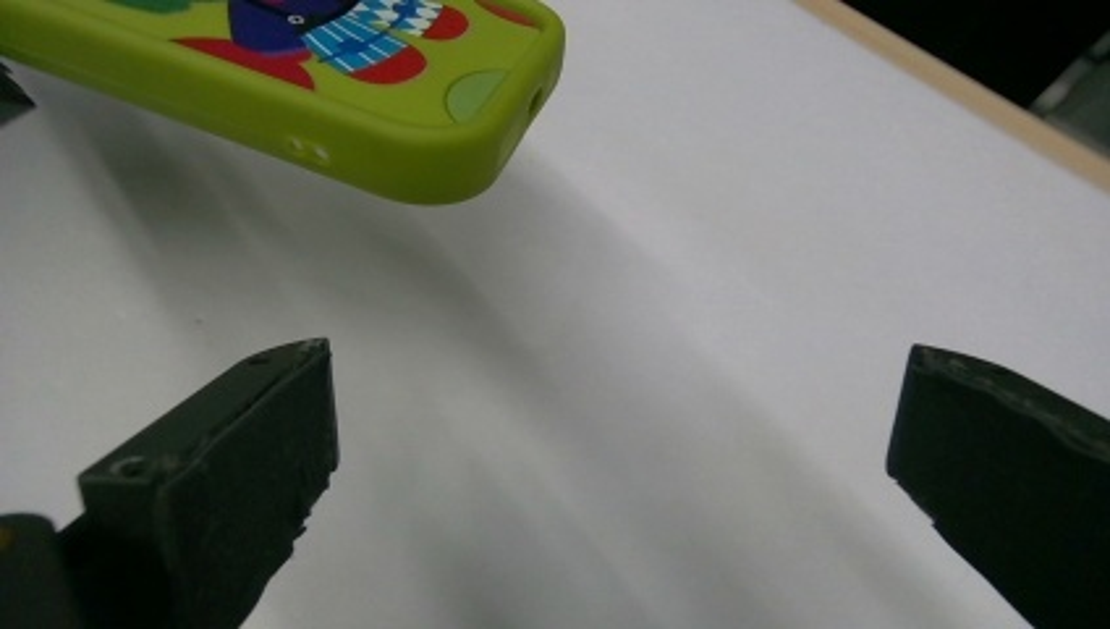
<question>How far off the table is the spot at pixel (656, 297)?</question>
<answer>Around 0.0 cm.</answer>
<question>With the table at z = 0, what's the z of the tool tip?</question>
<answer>Around 5.0 cm.</answer>
